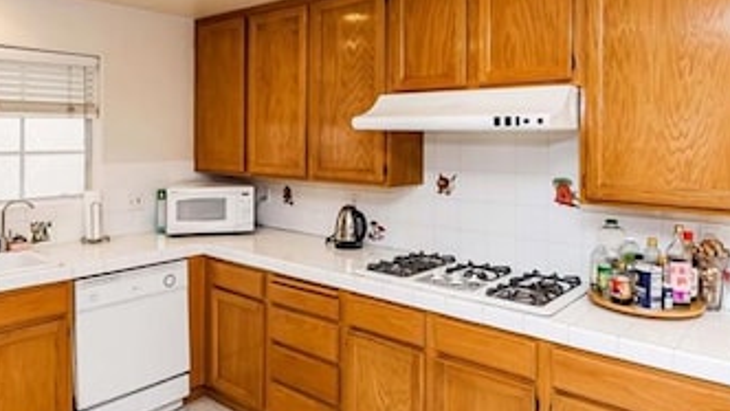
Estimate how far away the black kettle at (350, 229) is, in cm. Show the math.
Opposite edges: (347, 203), (347, 249)
Actual size ~ 24.7 cm
Size in pixels = 249 - 203 = 46 px
Focal length ~ 580 px
Depth = focal length * actual size / size in pixels = 580 * 24.7 / 46 = 311.4 cm
